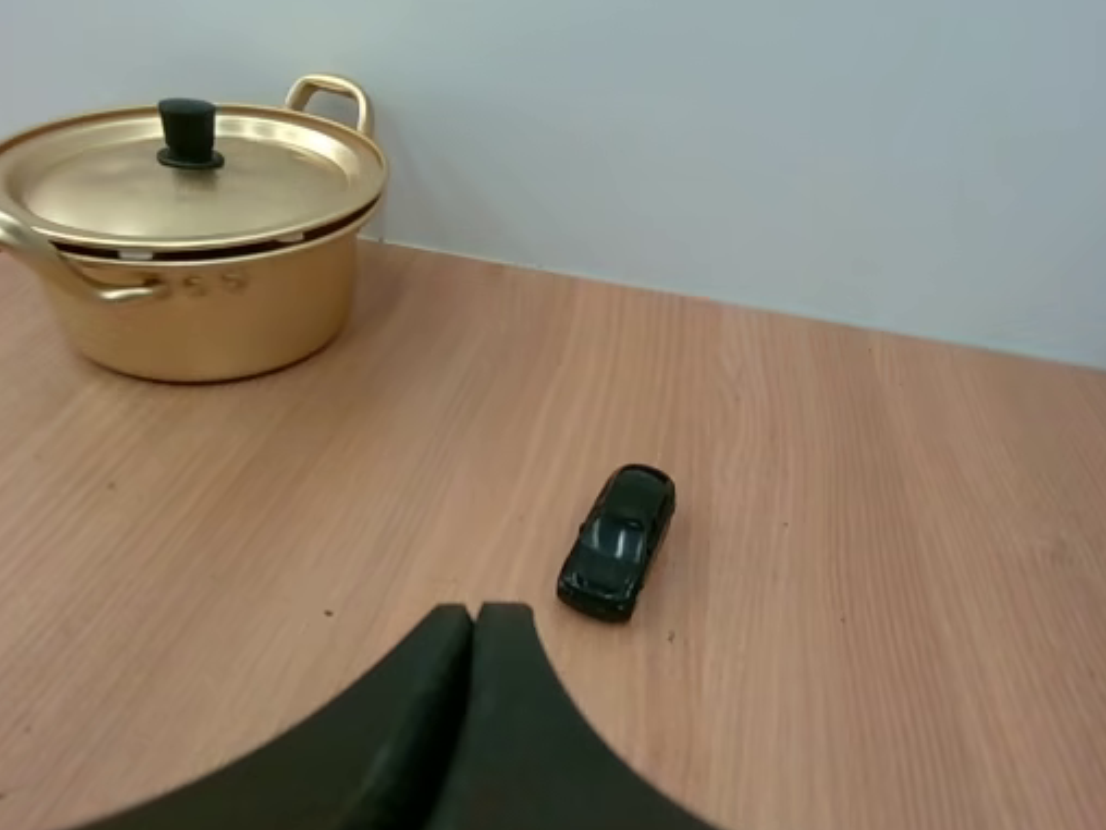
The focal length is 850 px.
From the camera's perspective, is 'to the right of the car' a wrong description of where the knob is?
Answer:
yes
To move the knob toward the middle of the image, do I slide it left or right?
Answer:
right
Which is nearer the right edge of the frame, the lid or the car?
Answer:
the car
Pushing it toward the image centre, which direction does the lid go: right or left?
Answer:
right
